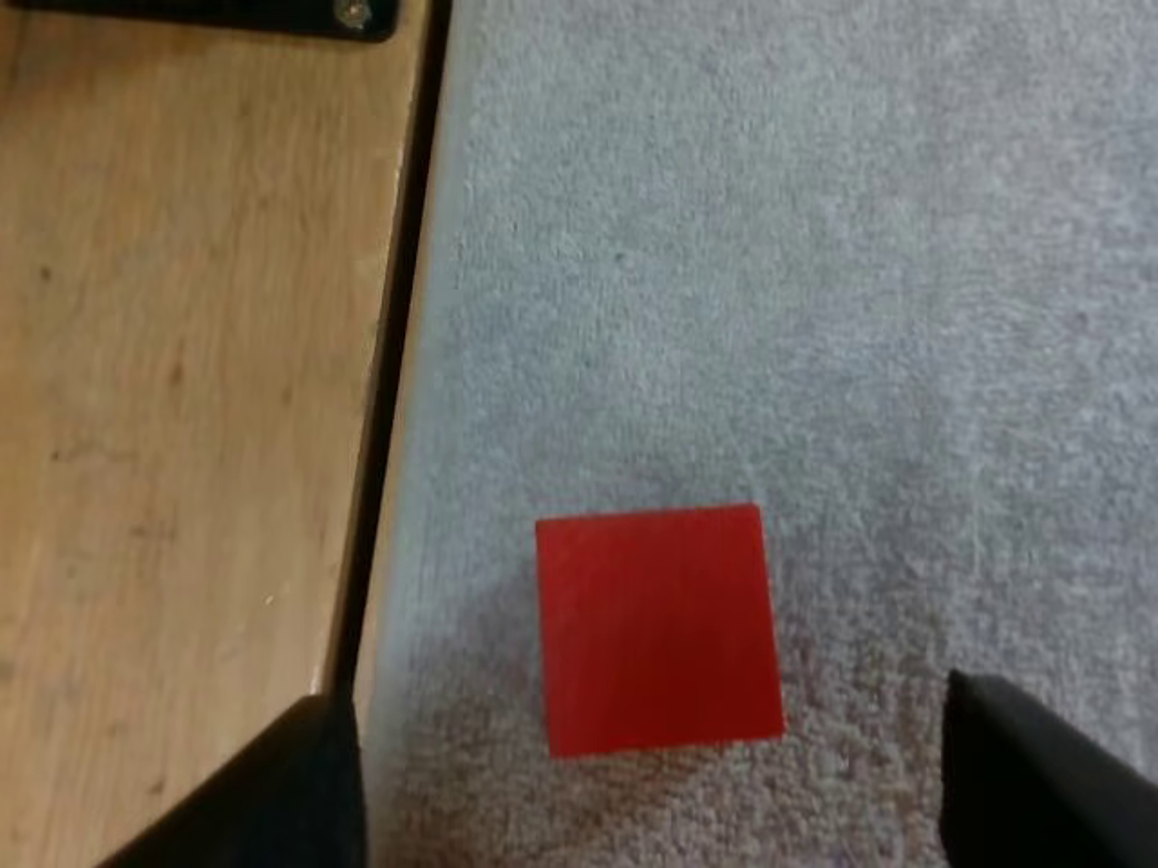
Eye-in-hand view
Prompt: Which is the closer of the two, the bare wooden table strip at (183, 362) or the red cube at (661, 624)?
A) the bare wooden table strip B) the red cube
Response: B

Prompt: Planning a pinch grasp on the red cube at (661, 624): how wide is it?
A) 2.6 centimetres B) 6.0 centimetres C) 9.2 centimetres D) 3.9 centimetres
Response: D

